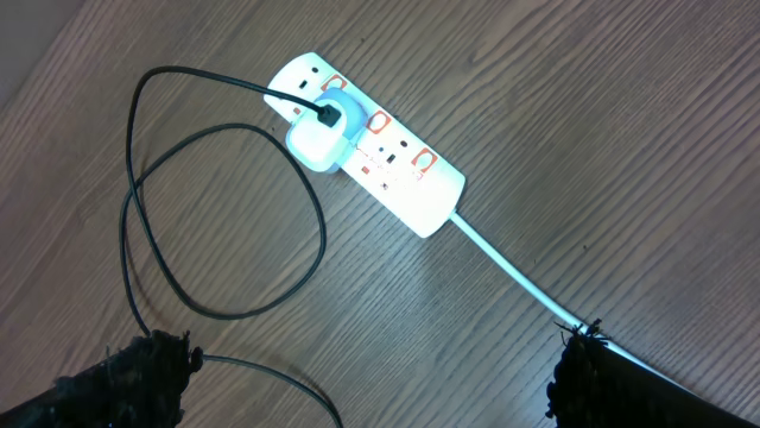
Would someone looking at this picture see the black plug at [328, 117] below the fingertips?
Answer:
No.
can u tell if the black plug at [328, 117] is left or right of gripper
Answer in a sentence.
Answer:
Horizontally, the black plug at [328, 117] is offset from the gripper to the left.
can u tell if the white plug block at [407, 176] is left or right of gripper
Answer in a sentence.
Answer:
Horizontally, the white plug block at [407, 176] is offset from the gripper to the right.
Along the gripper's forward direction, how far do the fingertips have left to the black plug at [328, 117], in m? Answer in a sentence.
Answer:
The forward offset of the black plug at [328, 117] from the gripper's fingertips along the tool axis is 0.236 m.
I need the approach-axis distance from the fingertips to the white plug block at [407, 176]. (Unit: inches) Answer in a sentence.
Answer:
The fingertips would draw even with the white plug block at [407, 176] after a forward move of 9.8 in.
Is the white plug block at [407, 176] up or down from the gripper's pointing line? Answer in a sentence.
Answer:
To aim directly at the white plug block at [407, 176], the end effector must shift, in its own frame, down.
